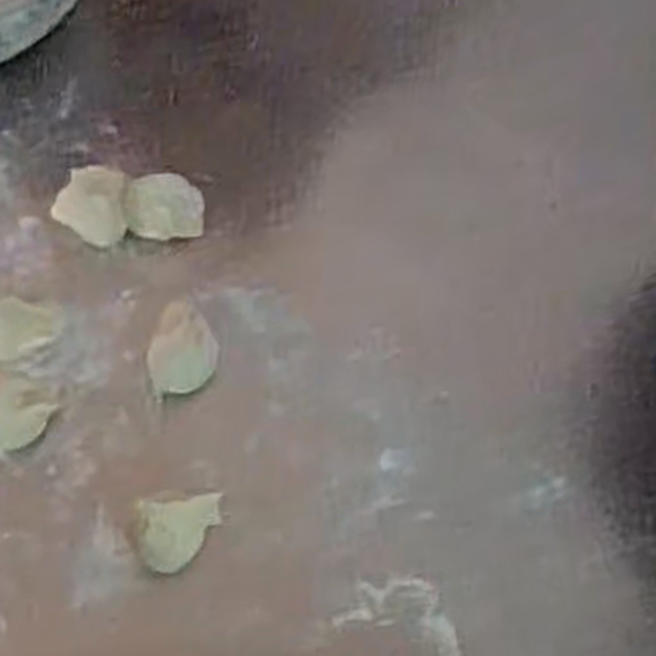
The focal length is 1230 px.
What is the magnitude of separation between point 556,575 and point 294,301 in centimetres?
17.7

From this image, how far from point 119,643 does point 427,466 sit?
0.527 ft

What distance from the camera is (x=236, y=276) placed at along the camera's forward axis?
1.971ft

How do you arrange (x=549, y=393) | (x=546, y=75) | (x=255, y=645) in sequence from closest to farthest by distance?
(x=255, y=645)
(x=549, y=393)
(x=546, y=75)

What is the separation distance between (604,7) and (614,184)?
0.157m

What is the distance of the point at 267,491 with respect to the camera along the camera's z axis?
21.92 inches

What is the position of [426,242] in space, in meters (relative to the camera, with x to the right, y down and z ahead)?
(0.049, -0.044, 0.643)

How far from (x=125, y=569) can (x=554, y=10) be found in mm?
454

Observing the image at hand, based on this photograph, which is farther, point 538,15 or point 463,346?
point 538,15

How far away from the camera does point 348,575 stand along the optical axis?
21.29 inches

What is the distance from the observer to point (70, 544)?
21.13 inches

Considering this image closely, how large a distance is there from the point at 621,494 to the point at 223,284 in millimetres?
205

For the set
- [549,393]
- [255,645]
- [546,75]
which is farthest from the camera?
[546,75]

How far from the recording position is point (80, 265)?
0.593m

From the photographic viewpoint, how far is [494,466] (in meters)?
0.574

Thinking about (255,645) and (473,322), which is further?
(473,322)

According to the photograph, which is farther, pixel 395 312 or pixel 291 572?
pixel 395 312

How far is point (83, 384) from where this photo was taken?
22.38 inches

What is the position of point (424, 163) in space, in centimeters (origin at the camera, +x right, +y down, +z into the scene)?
(5.1, -9.0, 68.6)

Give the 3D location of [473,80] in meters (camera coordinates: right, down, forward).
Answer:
(0.084, -0.147, 0.748)

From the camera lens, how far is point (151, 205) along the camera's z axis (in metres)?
0.596

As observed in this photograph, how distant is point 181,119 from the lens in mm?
642

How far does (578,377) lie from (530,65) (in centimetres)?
23.8
